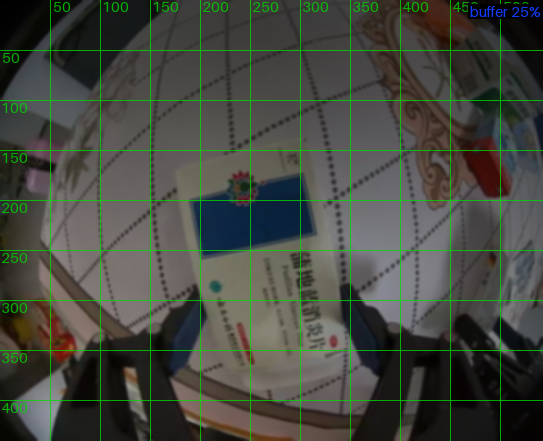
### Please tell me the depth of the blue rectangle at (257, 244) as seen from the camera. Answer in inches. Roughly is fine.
approx. 4 in

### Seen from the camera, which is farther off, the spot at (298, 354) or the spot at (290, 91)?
the spot at (290, 91)

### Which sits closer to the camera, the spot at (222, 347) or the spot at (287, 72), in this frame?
the spot at (222, 347)

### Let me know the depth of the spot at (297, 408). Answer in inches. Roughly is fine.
approx. 6 in

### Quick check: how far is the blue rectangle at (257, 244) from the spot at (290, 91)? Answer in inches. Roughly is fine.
approx. 5 in

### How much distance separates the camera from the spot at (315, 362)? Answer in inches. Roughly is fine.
approx. 4 in

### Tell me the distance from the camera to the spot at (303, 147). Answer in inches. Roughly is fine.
approx. 4 in

